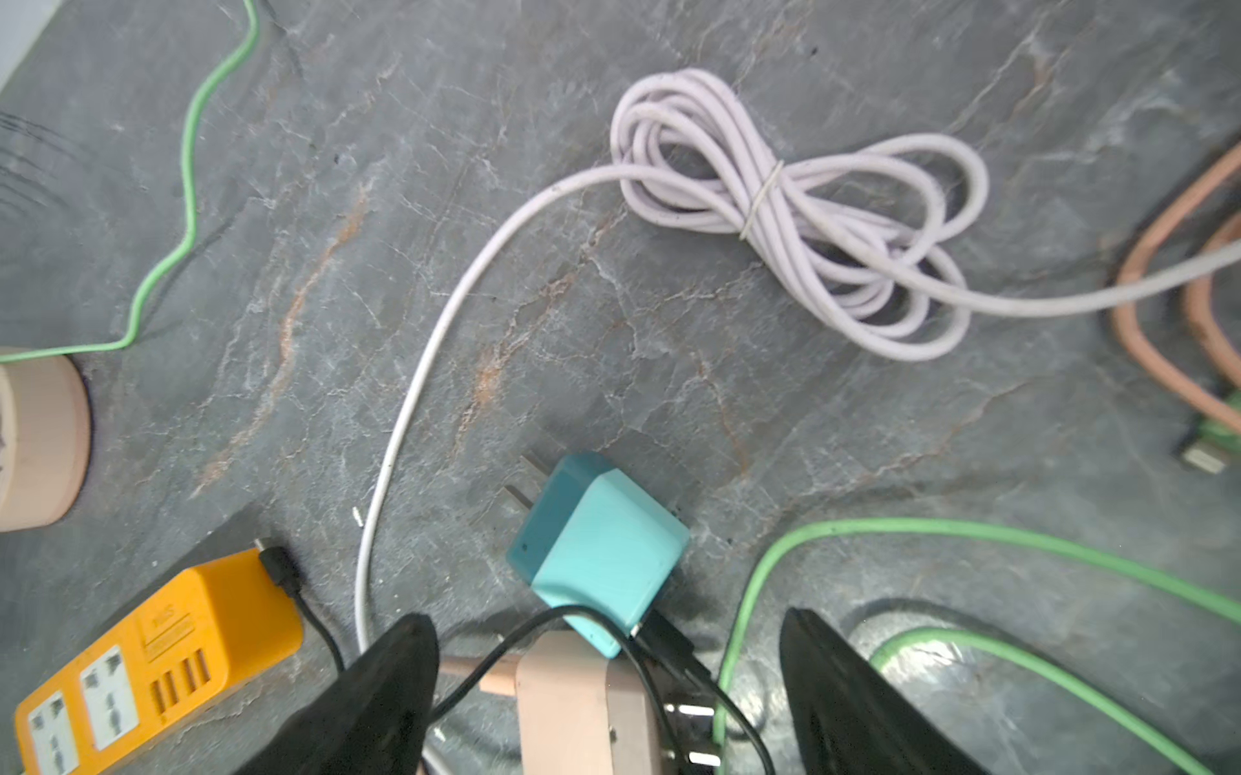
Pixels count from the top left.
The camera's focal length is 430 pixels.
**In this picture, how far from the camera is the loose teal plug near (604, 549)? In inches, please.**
about 5.1 inches

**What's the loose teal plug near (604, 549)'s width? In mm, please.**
about 45 millimeters

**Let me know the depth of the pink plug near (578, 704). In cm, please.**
about 13.3 centimeters

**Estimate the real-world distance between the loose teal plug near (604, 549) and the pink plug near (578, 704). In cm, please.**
about 4.6 centimeters

